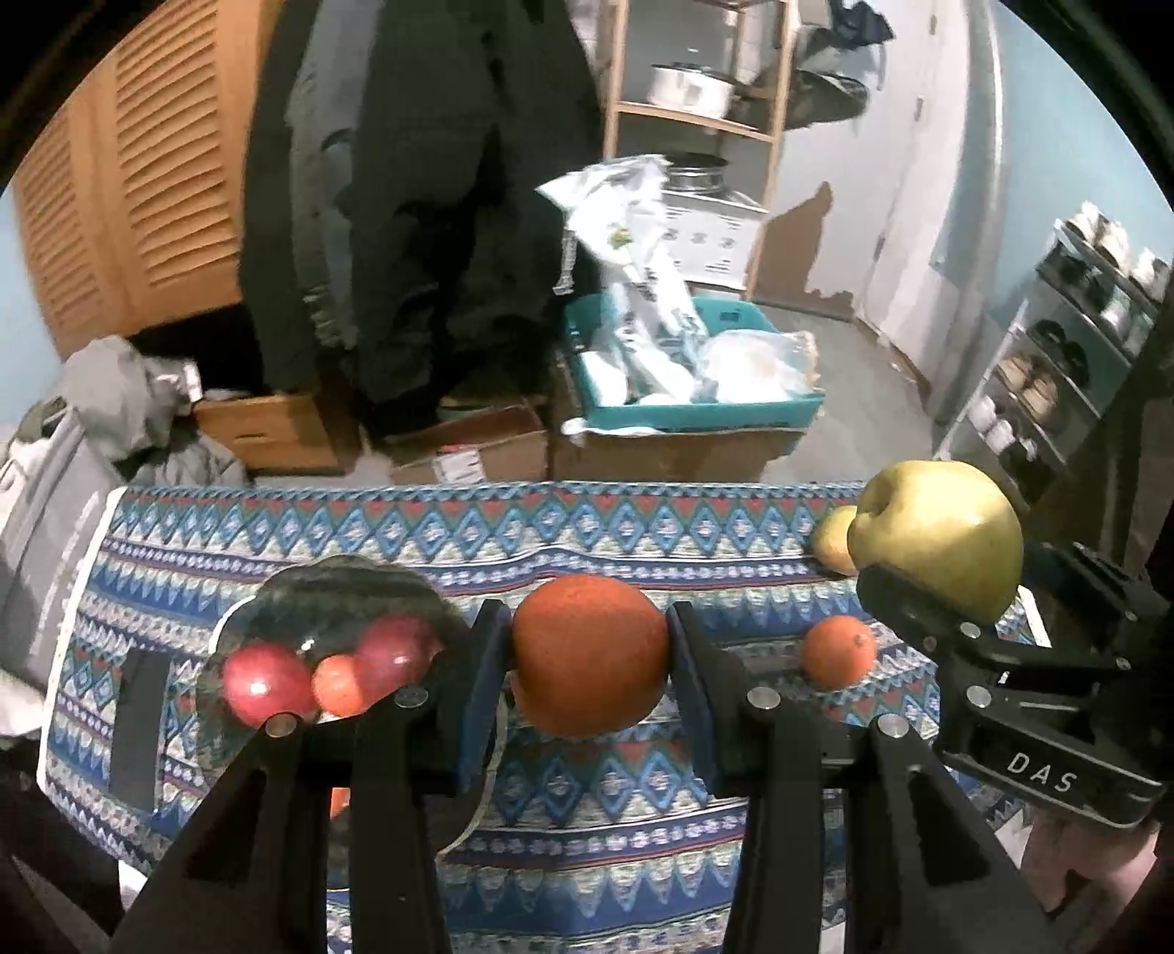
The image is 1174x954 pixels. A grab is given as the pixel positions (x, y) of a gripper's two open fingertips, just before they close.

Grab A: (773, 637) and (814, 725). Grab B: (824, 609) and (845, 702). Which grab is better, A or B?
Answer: B

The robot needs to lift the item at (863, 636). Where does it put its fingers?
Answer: [[814, 611], [848, 699]]

